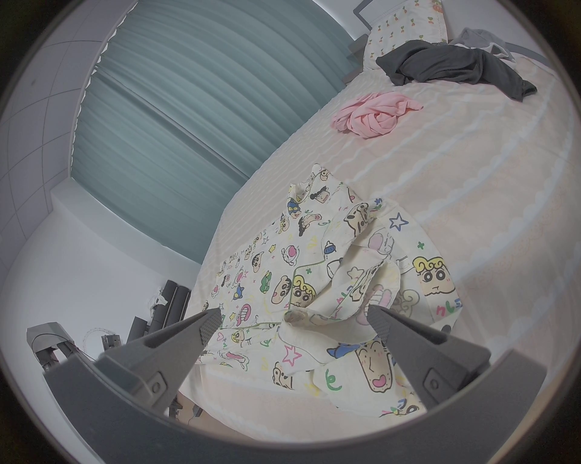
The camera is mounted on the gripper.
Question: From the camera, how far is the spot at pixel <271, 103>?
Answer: Estimated at 107.7 centimeters.

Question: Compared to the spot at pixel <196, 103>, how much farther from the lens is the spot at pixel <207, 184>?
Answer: Looks like 50.8 centimeters.

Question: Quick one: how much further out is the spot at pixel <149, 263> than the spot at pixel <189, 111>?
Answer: Around 62.8 centimeters deeper.

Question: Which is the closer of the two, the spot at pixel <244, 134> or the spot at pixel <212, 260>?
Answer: The nearer one is the spot at pixel <212, 260>.

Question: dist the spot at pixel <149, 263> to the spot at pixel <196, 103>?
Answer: Around 198.0 centimeters, point to point.

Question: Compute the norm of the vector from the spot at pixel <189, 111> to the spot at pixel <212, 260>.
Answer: ~131.9 centimeters

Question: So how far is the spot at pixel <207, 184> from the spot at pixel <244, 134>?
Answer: Estimated: 64.5 centimeters.

